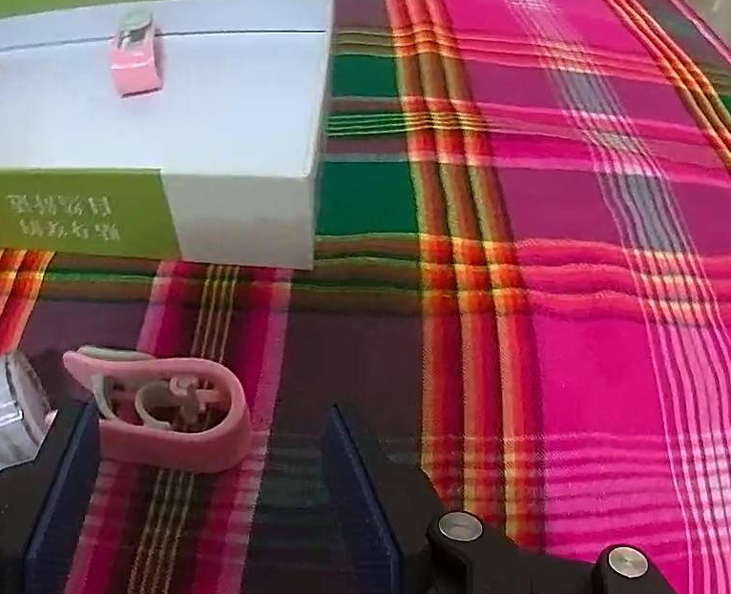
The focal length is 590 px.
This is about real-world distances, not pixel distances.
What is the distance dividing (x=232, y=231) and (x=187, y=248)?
0.016 metres

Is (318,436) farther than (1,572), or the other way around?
(318,436)

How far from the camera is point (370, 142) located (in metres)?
0.205

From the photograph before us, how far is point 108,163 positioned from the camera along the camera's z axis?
0.636 ft

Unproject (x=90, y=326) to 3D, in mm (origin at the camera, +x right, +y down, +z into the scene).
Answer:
(-76, 9, 151)

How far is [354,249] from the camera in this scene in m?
0.173

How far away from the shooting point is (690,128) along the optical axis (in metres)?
0.229

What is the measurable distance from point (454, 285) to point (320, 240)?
42 millimetres

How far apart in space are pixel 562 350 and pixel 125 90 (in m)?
0.189

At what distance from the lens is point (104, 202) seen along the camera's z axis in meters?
0.146

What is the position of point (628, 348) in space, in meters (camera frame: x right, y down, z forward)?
(0.077, 0.015, 0.157)

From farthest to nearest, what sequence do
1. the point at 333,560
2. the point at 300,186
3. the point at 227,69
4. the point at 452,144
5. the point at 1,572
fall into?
the point at 227,69 > the point at 452,144 > the point at 300,186 > the point at 333,560 > the point at 1,572

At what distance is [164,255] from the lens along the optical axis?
0.163m

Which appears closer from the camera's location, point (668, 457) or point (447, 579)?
point (447, 579)

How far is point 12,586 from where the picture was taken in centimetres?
5.8

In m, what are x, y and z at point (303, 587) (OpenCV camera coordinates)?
(-0.010, 0.062, 0.115)

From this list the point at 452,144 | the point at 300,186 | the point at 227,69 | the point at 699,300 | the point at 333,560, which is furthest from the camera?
the point at 227,69

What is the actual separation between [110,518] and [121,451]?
0.016 meters

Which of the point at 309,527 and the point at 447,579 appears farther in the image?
the point at 309,527

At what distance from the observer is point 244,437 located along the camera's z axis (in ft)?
0.416

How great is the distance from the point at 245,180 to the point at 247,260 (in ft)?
0.101

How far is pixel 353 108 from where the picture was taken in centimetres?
21.8

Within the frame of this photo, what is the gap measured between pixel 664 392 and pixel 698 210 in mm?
84
